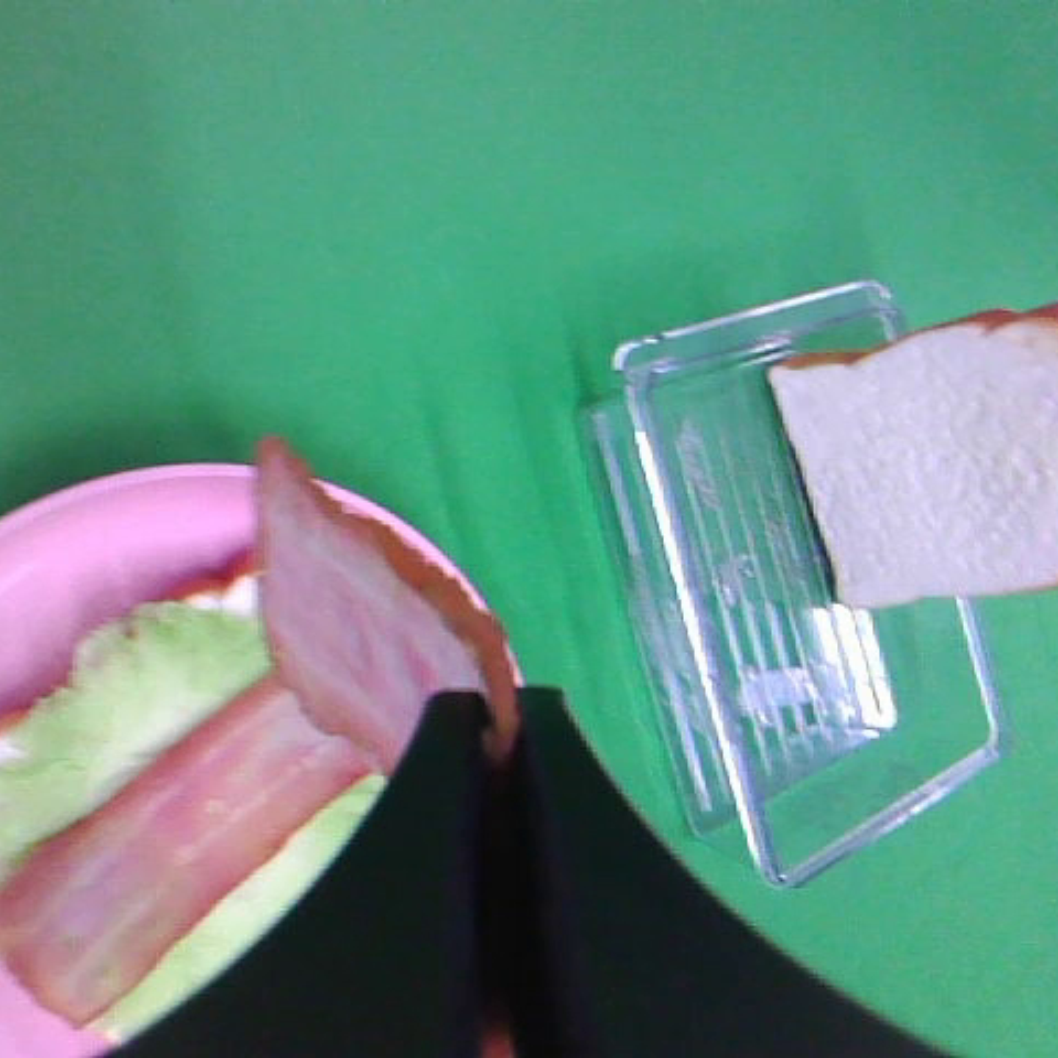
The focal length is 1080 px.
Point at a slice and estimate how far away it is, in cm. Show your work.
Pixel: (988, 452)
Endpoints: (951, 324), (1015, 589)
Size in pixels = sqrt((1015 - 951)**2 + (589 - 324)**2) = 273 px
Physical size ~ 9.7 cm
Distance = focal length * physical size / size in pixels = 1080 * 9.7 / 273 = 38.4 cm
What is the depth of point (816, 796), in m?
0.426
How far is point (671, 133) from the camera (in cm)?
44.3
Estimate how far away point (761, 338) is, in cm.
40.0
